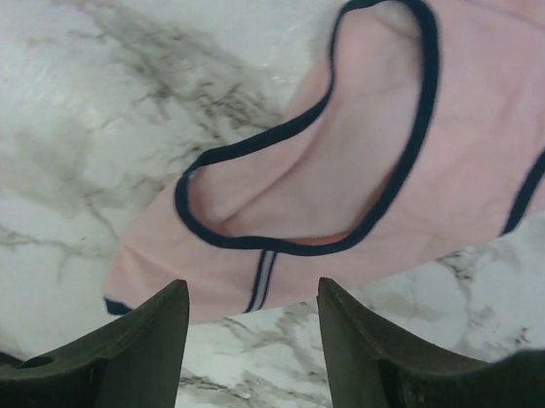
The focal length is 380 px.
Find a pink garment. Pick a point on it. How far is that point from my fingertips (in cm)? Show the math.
Where the fingertips would meet: at (252, 286), depth ≈ 14.9 cm
Pink garment: at (417, 160), depth ≈ 19.6 cm
Ahead = object depth - fingertip depth = 19.6 - 14.9 = 4.7 cm
Right of the fingertips ≈ 8.3 cm
Down from the fingertips ≈ -5.9 cm
Distance = √(ahead² + right² + down²) = √(4.7² + 8.3² + (-5.9)²) = 11.2 cm
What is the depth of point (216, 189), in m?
0.193
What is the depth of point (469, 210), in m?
0.210
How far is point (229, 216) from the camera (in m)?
0.196
